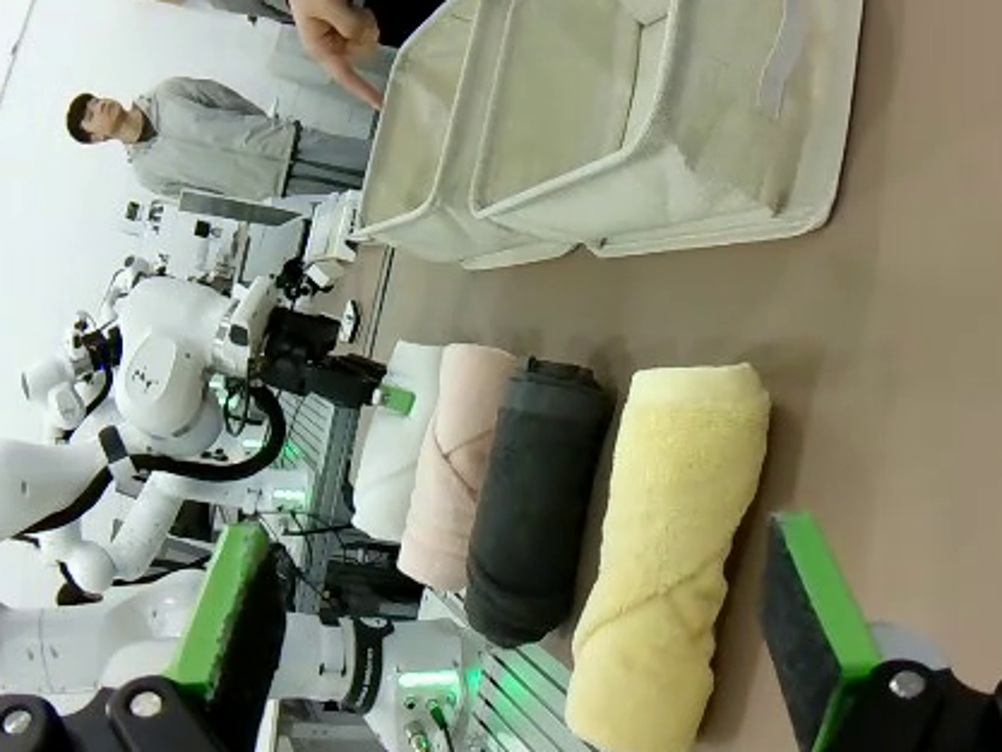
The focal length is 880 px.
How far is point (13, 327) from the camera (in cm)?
375.0
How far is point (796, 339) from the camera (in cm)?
48.8
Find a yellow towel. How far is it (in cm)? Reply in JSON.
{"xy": [693, 421], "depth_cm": 44.6}
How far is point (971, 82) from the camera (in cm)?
40.0
